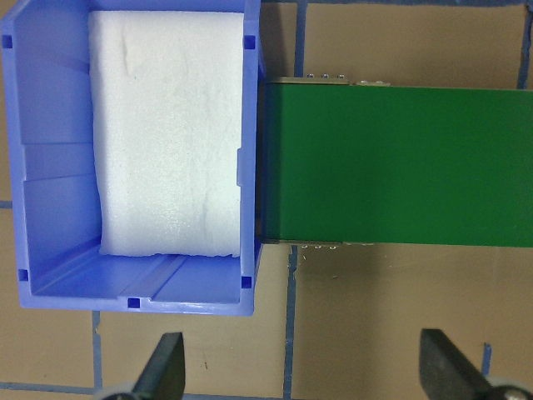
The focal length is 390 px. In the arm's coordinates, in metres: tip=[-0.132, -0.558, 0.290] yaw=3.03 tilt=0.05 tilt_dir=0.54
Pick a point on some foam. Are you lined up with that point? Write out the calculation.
Foam: pixel (167, 67)
Spot straight below the gripper: (290, 230)
Offset right in the picture ≈ -0.126 m
Offset up in the picture ≈ 0.163 m
Picture right, in the arm's axes = (cos(yaw), sin(yaw)) = (cos(3.03), sin(3.03)) = (-0.994, 0.111)
Picture up, in the arm's axes = (-sin(yaw), cos(yaw)) = (-0.111, -0.994)
Move = offset right × picture right + offset up × picture up = -0.126 × (-0.994, 0.111) + 0.163 × (-0.111, -0.994) = (0.107, -0.176) m
New position = tip + move = (-0.132, -0.558) + (0.107, -0.176) = (-0.025, -0.734) m
Distance to move = √(0.107² + (-0.176)²) = 0.206 m
Lined up (within 0.02 m)? 0.206 ≥ 0.02, so no
